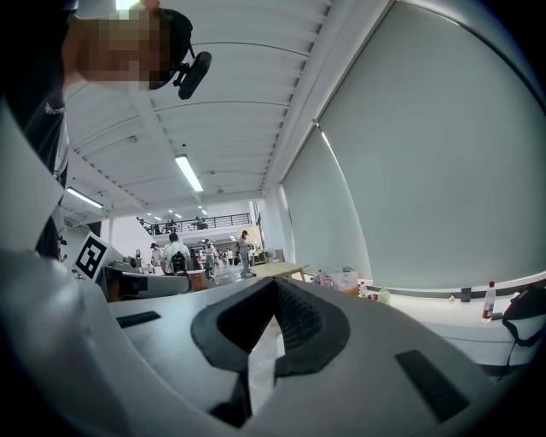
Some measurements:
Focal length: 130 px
- 3D distance between point <368, 279> and point <163, 264>: 11 feet.
- point <337, 151> → point <249, 167> length: 7 feet.
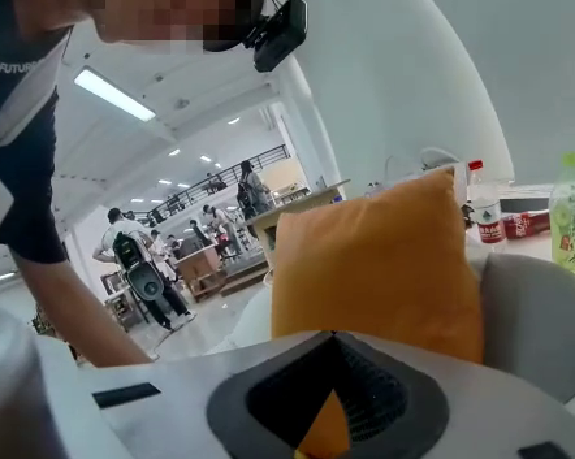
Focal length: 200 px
- 3D distance between point <427, 157> and point <331, 111>: 4 feet.
- point <429, 256> → point <387, 151> length: 3 feet.
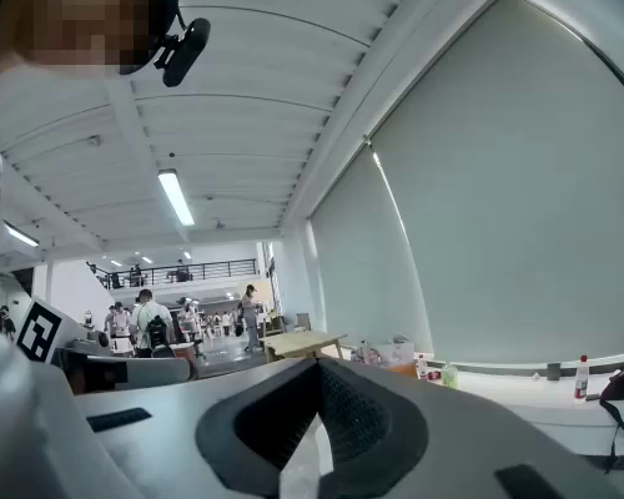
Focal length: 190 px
- 3D distance between point <277, 322> and point <196, 220>: 9 feet.
- point <152, 326> → point <250, 208> length: 8 feet.
